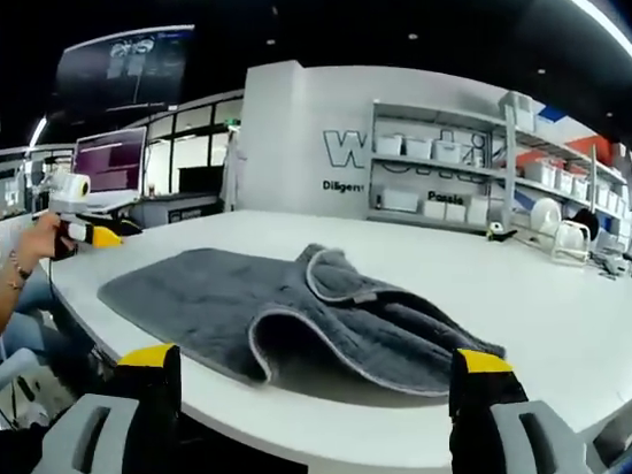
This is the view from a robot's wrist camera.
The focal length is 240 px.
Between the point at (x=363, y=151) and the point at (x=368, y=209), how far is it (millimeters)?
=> 905 millimeters
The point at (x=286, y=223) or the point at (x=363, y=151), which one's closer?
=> the point at (x=286, y=223)
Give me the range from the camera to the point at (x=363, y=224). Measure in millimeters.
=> 1142 millimeters
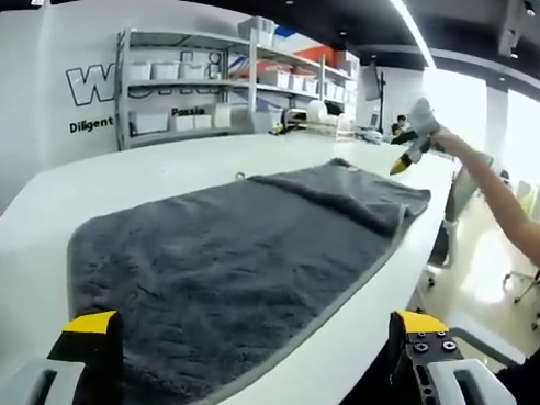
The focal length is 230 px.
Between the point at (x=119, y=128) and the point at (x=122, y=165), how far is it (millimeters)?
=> 2057 millimeters
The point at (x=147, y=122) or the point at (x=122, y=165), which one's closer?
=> the point at (x=122, y=165)
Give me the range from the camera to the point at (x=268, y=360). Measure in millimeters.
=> 133 millimeters
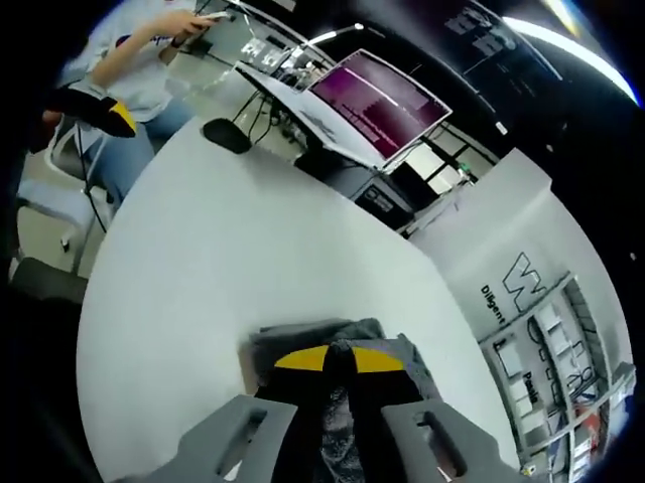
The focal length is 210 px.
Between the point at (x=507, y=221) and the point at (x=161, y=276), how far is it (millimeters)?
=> 2849 millimeters
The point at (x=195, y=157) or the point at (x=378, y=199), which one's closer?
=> the point at (x=195, y=157)
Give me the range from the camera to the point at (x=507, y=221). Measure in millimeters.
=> 1903 millimeters
